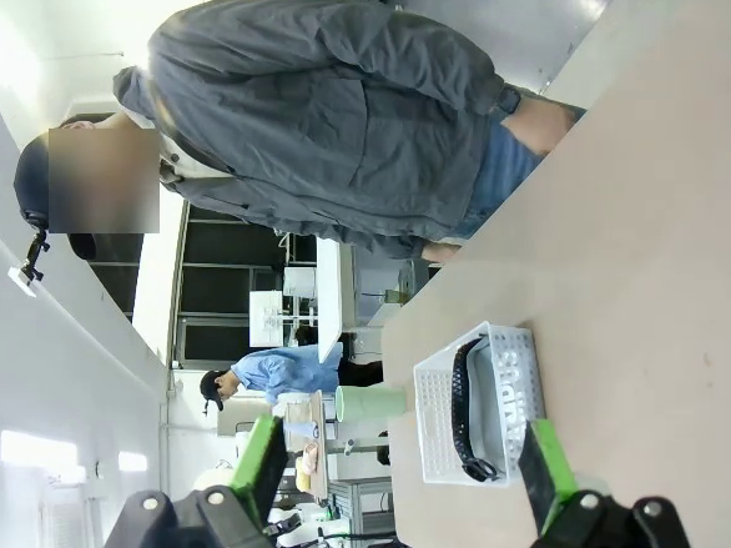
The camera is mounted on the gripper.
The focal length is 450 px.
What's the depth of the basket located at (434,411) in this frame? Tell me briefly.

Estimated at 78 cm.

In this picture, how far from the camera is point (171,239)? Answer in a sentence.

I'd say 520 cm.

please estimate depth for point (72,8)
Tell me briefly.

Looks like 292 cm.

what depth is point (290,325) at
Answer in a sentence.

It's about 448 cm away.

